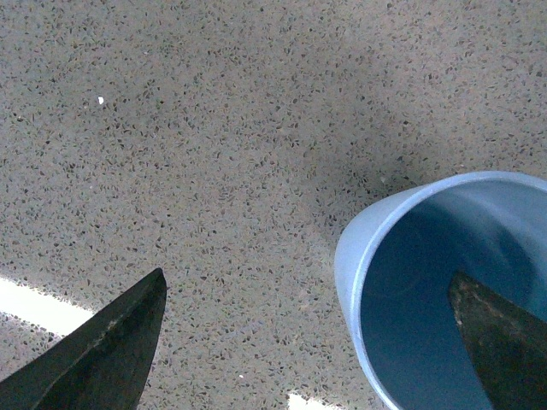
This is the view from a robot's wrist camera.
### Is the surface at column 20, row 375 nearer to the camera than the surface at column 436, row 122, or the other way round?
the surface at column 20, row 375

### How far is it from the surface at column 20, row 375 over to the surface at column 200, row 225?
14.1 centimeters

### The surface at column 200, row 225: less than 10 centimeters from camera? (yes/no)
no

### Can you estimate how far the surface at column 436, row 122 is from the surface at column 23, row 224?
25.3 centimeters

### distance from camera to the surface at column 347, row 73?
20.1 centimeters

